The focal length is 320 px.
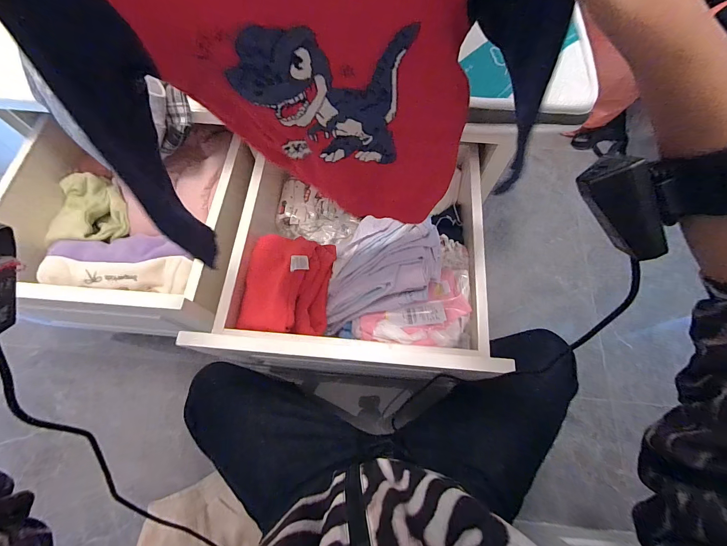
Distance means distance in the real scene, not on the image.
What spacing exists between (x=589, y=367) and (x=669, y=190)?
32.54 inches

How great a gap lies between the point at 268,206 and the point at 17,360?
75.5cm

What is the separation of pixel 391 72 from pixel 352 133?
0.082 meters

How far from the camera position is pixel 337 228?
75.0 centimetres

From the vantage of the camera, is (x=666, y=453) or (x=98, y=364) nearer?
(x=666, y=453)

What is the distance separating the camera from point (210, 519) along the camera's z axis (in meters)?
0.667

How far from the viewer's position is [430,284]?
59.7 cm

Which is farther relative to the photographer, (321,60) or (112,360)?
(112,360)

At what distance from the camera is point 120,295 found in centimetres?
44.0

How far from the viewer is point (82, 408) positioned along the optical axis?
2.565ft

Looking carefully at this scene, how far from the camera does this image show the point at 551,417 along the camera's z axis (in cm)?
57.1

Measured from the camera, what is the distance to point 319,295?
0.601 m

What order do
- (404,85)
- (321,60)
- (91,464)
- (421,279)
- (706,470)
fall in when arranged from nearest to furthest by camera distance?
(706,470), (321,60), (404,85), (421,279), (91,464)

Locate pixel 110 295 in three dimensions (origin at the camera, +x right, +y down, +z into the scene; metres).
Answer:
(-0.344, 0.030, 0.433)

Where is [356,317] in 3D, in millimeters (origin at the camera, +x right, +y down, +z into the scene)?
(-13, 80, 585)

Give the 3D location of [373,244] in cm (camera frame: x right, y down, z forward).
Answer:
(1.9, -5.3, 59.3)

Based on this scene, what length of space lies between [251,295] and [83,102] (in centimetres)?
37.3

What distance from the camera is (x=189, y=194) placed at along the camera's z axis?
0.644m

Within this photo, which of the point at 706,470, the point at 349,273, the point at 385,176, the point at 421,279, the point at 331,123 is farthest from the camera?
the point at 349,273

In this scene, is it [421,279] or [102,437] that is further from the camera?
[102,437]

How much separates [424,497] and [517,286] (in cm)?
76.5

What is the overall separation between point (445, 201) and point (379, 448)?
20.30 inches

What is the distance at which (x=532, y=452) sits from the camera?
21.45 inches
